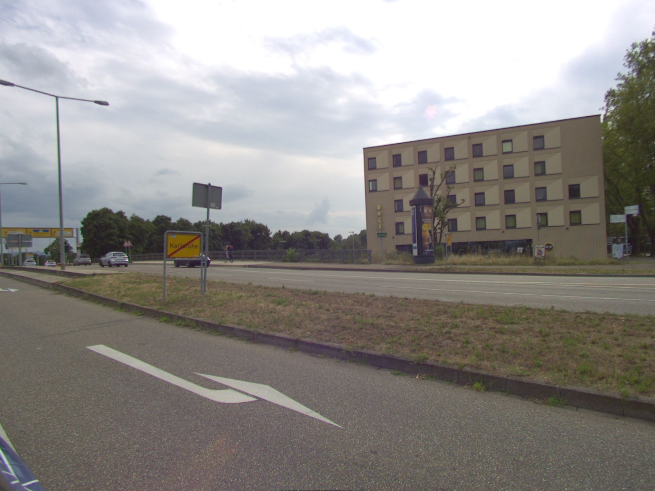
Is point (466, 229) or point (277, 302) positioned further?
point (466, 229)

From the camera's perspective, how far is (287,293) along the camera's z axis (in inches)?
386

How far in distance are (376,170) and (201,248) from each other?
43.2 metres

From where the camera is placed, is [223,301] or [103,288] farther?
[103,288]

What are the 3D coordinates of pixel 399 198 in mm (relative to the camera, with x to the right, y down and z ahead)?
(8861, -5619, 50608)

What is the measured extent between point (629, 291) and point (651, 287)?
7.85 feet

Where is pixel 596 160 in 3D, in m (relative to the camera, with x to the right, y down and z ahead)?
(27.96, -8.60, 42.84)

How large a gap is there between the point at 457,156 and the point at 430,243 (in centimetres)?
2379

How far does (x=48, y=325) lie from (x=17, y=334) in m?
0.92

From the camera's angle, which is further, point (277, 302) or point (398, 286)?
point (398, 286)

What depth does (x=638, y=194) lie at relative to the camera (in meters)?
60.3

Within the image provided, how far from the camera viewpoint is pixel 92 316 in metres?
9.38

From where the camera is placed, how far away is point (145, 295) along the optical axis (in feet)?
37.0

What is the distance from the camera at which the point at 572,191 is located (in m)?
46.5

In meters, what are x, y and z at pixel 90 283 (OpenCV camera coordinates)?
(-9.08, 1.41, 15.48)

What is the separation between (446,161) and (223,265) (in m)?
28.9

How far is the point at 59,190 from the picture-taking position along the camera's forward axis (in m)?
23.6

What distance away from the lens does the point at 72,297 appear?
13562 mm

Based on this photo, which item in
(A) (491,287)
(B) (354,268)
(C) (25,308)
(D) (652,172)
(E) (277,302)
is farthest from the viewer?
(D) (652,172)

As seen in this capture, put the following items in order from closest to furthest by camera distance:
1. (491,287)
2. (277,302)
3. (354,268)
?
(277,302) < (491,287) < (354,268)

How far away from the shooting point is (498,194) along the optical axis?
152 ft

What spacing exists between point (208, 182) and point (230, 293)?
284 centimetres

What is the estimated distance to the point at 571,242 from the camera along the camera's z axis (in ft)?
143
